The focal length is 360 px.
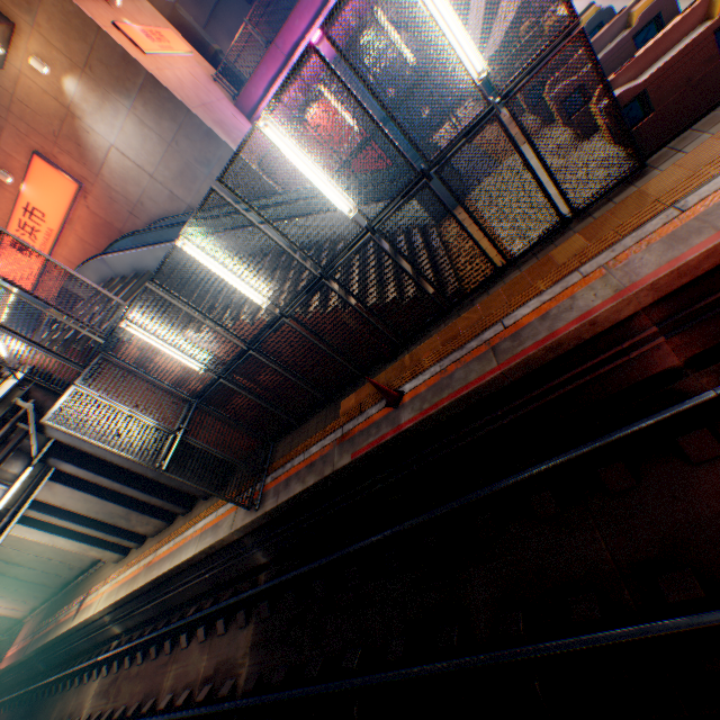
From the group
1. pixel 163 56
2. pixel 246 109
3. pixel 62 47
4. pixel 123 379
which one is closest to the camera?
pixel 123 379

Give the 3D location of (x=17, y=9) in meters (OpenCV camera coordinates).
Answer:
(-10.40, -10.64, 10.93)

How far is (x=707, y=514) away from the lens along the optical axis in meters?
4.04

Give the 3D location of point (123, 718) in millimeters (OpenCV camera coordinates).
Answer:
(-6989, 10575, 10625)

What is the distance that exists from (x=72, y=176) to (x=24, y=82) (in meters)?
2.86

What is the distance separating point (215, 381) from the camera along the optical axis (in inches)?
358

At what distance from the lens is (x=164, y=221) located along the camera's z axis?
14492mm

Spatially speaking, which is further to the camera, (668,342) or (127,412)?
(127,412)

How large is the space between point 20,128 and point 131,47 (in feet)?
16.9

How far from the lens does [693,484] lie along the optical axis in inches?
168

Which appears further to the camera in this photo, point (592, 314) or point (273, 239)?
point (273, 239)

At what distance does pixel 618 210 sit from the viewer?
5816mm

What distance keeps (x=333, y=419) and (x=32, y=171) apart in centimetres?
1535

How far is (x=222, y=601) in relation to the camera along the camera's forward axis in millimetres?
10234

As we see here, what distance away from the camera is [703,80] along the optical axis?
5301mm

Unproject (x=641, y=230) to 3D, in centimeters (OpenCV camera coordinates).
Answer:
(413, -191, 528)

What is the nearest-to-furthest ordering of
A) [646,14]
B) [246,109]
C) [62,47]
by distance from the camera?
[646,14]
[62,47]
[246,109]

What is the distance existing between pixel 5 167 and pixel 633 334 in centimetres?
2068

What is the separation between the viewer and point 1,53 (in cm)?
1132

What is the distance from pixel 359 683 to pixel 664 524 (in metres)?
4.86

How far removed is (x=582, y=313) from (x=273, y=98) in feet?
18.0

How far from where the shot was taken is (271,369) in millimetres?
9031

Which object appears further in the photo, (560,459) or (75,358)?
(75,358)
